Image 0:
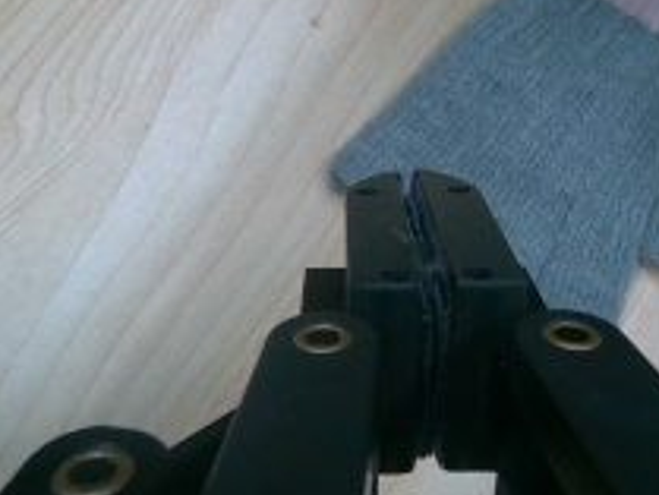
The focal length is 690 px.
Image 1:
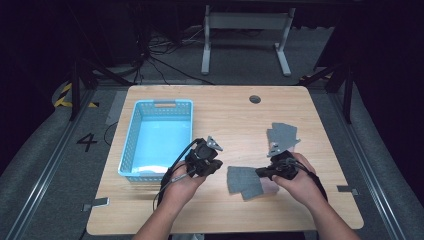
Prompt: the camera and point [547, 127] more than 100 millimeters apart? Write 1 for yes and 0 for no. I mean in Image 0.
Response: 1

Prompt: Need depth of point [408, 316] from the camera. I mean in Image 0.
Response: roughly 85 millimeters

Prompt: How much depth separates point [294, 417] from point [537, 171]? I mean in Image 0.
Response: roughly 135 millimeters

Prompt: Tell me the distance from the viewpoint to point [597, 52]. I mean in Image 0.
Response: roughly 209 millimeters

